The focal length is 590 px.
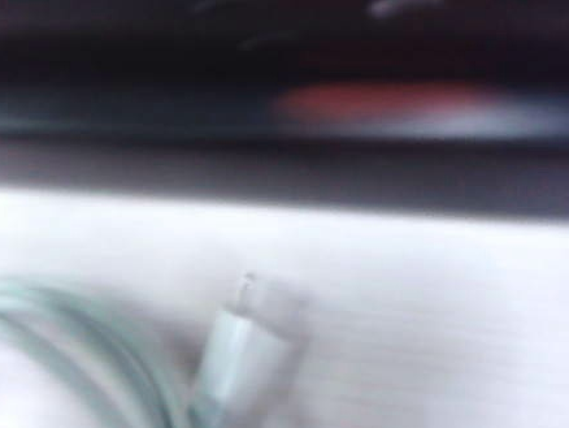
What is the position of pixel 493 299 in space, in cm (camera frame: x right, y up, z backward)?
(3.4, -1.4, -10.0)

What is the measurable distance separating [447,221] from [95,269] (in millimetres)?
65

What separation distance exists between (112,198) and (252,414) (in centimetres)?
4.8

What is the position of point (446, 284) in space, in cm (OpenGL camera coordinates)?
(2.7, -1.2, -10.1)

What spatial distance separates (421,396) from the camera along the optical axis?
101 millimetres

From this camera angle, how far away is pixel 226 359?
10.5 centimetres

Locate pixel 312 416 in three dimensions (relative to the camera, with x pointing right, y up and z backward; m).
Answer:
(0.005, -0.035, -0.103)

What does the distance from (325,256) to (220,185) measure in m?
0.023

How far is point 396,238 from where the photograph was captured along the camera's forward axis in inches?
4.06

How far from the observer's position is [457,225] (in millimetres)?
102

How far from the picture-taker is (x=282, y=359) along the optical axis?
105 millimetres

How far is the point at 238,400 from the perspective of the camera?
0.105 metres

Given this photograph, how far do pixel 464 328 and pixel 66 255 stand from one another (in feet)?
0.243

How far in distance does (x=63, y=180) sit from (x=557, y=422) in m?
0.097

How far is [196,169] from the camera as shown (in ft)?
0.357

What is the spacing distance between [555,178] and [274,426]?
62mm

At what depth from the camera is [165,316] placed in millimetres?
109

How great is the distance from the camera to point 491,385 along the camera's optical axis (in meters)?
0.099
